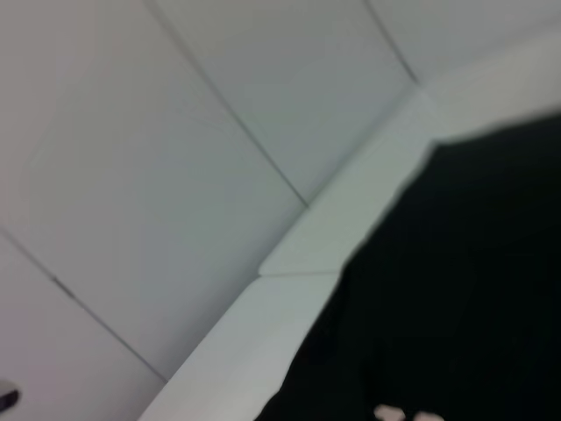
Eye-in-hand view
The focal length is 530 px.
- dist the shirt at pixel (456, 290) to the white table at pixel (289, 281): 319 millimeters
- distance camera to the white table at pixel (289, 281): 784 millimeters
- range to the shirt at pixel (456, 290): 508 millimeters
